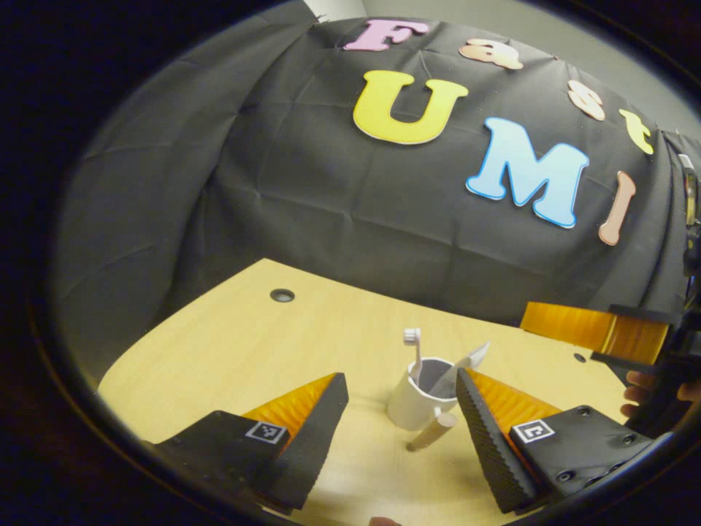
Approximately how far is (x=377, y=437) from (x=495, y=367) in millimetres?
343

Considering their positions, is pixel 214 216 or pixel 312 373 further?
pixel 214 216

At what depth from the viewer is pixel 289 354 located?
0.386 metres

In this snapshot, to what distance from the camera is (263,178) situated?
0.724 metres

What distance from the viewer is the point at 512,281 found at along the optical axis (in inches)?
24.74

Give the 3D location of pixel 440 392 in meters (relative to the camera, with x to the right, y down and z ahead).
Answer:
(0.100, 0.178, 0.225)

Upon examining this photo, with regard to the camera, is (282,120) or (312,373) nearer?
(312,373)

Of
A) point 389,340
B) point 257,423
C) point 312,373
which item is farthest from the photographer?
point 389,340

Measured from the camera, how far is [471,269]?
65.3 centimetres

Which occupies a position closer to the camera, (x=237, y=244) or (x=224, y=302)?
(x=224, y=302)

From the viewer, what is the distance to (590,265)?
1.611 feet

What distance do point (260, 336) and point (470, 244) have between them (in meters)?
0.623

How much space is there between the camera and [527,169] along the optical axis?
513 mm

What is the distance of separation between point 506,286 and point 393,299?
1.252 ft

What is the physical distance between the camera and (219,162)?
73.0 centimetres

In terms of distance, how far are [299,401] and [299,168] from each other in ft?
2.425

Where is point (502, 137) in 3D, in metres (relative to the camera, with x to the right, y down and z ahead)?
(0.437, -0.453, 0.507)

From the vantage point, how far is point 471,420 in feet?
0.264

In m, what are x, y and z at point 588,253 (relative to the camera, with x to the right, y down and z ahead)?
(0.815, -0.048, 0.496)

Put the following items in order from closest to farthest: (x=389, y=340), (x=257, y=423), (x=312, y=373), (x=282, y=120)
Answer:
1. (x=257, y=423)
2. (x=312, y=373)
3. (x=389, y=340)
4. (x=282, y=120)

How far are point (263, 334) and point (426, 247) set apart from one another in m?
0.518

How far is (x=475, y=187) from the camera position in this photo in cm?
58.3

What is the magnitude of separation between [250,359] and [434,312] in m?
0.520
